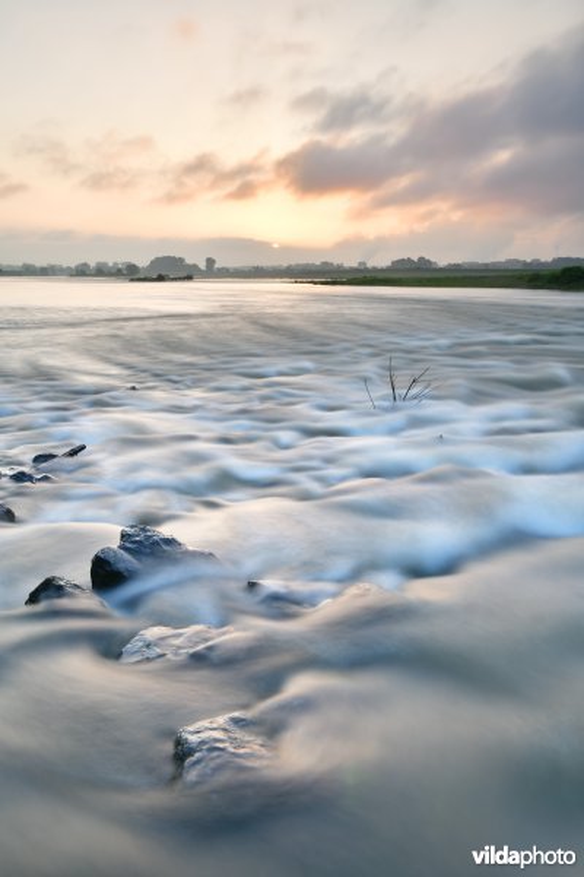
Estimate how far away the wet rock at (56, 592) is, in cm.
248.6
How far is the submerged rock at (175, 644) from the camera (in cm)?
219.6
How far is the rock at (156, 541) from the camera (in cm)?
283.6
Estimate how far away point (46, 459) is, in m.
4.762
